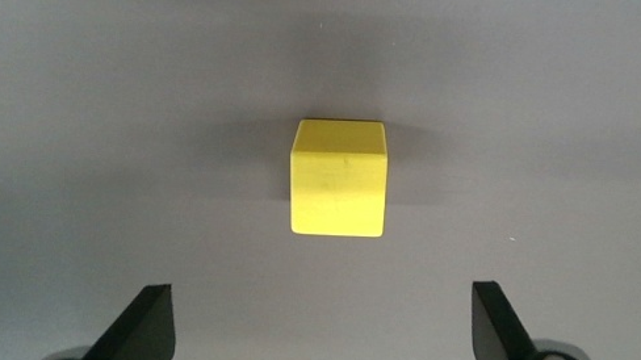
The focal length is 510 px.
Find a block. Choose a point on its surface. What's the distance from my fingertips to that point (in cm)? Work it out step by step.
Where the fingertips would meet: pixel (323, 292), depth ≈ 16.4 cm
Block: pixel (338, 179), depth ≈ 26.0 cm
Forward = object depth − fingertip depth = 26.0 − 16.4 = 9.6 cm
Right of the fingertips ≈ 0.1 cm
Down from the fingertips ≈ -2.3 cm
Distance = √(forward² + right² + down²) = √(9.6² + 0.1² + (-2.3)²) = 9.9 cm
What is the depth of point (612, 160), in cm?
30.4
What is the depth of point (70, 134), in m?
0.305
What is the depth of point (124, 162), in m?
0.311
